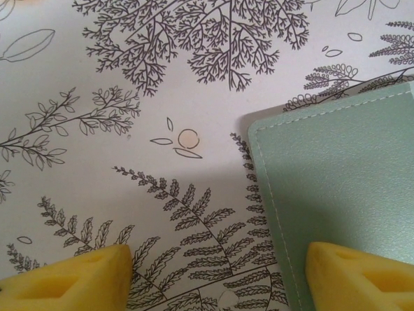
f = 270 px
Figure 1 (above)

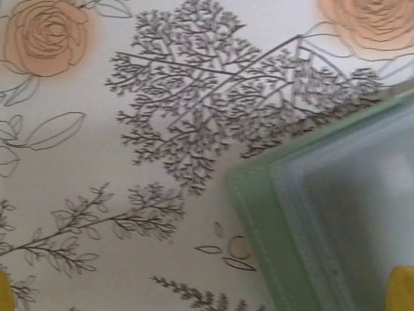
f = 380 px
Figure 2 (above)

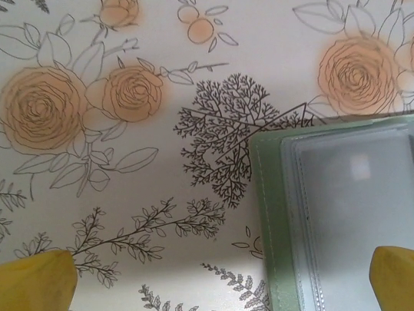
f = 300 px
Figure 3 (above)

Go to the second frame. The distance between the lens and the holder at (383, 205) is 11.4 cm.
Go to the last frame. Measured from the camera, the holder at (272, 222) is 13.5 cm away.
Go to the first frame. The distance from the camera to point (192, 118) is 9.8 cm.
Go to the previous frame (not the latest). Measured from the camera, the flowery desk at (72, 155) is 11.7 cm away.
